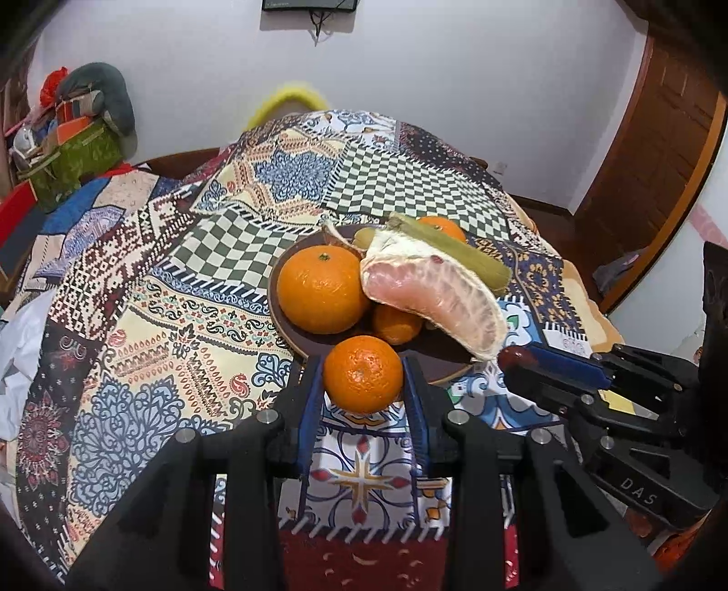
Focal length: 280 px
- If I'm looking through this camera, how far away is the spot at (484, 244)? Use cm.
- ~32.3 cm
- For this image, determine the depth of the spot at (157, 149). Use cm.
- ~103.1 cm
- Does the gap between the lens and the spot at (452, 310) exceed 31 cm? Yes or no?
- No
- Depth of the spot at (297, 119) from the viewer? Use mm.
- ~472 mm
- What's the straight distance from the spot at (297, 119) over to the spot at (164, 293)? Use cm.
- ~45.2 cm
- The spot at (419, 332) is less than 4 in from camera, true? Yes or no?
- No
